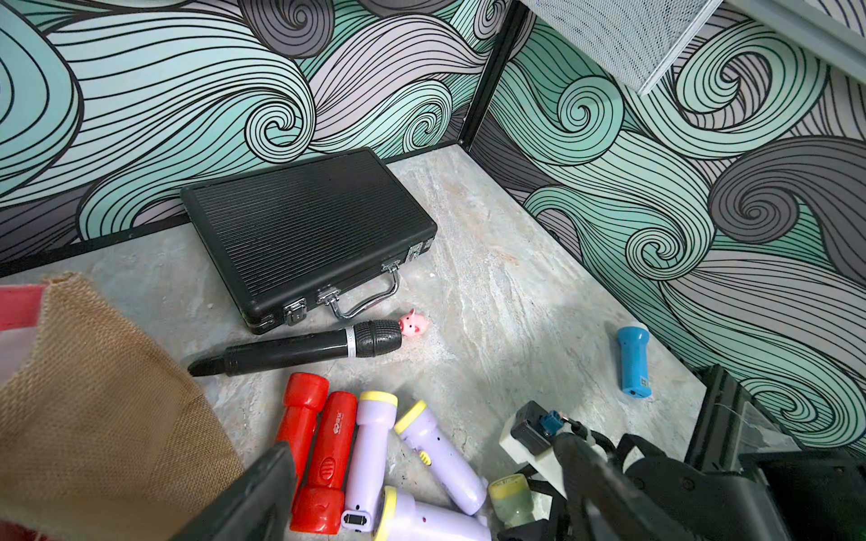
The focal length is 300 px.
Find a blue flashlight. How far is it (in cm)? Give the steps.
Location: (633, 361)
Opposite edges: (633, 326), (635, 397)
Span in pixels = sqrt((635 - 633)**2 + (397 - 326)**2) = 71 px
Real span ~ 11.3 cm
Distance from the camera = focal length * real span / span in pixels = 300 * 11.3 / 71 = 47.7 cm
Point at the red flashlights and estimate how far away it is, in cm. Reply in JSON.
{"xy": [328, 449], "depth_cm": 31.3}
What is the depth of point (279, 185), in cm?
43.5
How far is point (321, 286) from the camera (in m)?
0.382
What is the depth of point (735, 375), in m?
0.600
